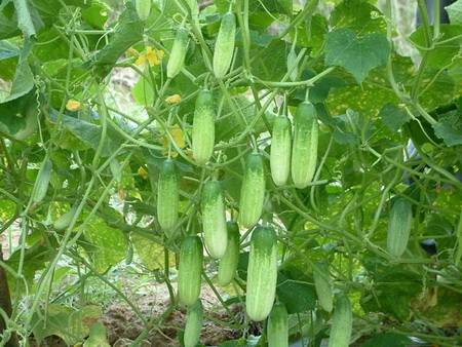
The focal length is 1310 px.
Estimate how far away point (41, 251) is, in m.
2.922
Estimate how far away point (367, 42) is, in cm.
213.9
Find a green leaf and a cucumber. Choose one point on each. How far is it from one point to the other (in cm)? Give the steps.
Green leaf: pixel (356, 51), depth ≈ 211.0 cm
Cucumber: pixel (261, 273), depth ≈ 198.2 cm
Gap across the image ≈ 38.0 cm
Depth gap = 211.0 - 198.2 = 12.8 cm
Distance = √(gap across the image² + depth gap²) = √(38.0² + 12.8²) = 40.1 cm
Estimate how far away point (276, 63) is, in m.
2.353
